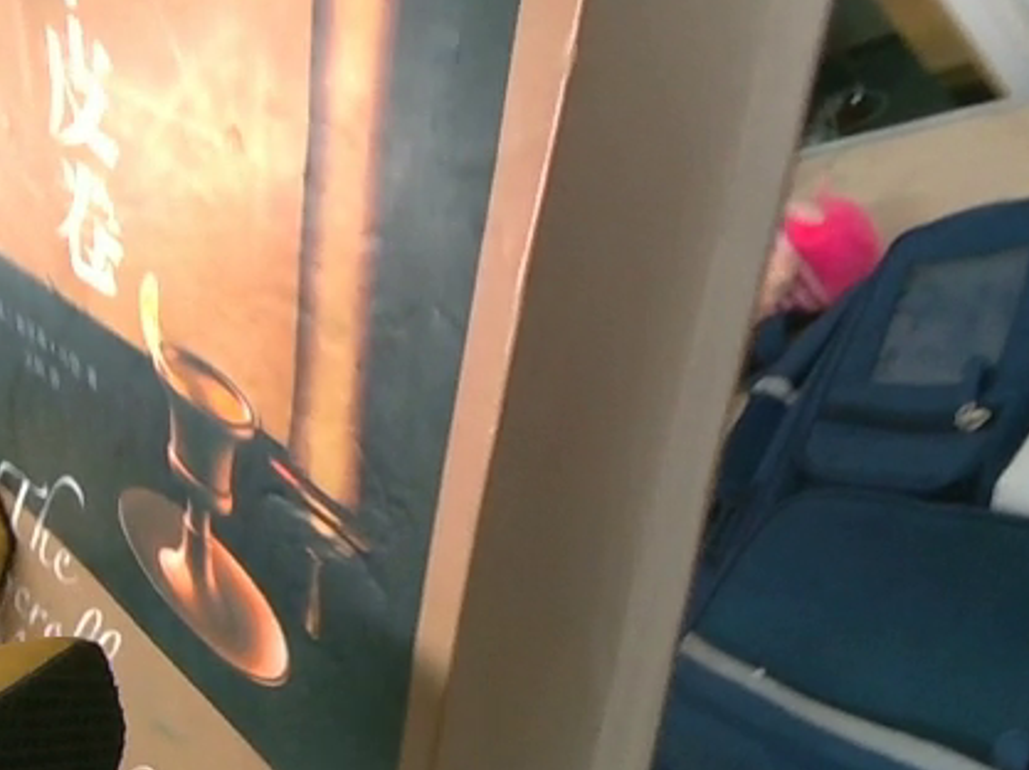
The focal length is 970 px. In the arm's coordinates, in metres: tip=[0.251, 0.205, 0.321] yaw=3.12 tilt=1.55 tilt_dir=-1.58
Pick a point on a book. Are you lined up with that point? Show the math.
Book: at (331, 99)
Spot straight below the gripper: (588, 685)
Error right in the picture ≈ 0.018 m (measured in the arm's xy plane; from this camera angle, the point appears left of the landing spot)
Error up in the picture ≈ 0.017 m
Picture right, in the arm's axes = (cos(yaw), sin(yaw)) = (cos(3.12), sin(3.12)) = (-1.000, 0.022)
Picture up, in the arm's axes = (-sin(yaw), cos(yaw)) = (-0.022, -1.000)
Move = error right × picture right + error up × picture up = 0.018 × (-1.000, 0.022) + 0.017 × (-0.022, -1.000) = (-0.018, -0.017) m
Goal = tip + move = (0.251, 0.205) + (-0.018, -0.017) = (0.233, 0.188) m
Length of the move = √((-0.018)² + (-0.017)²) = 0.025 m
Lined up (within 0.02 m)? 0.025 ≥ 0.02, so no
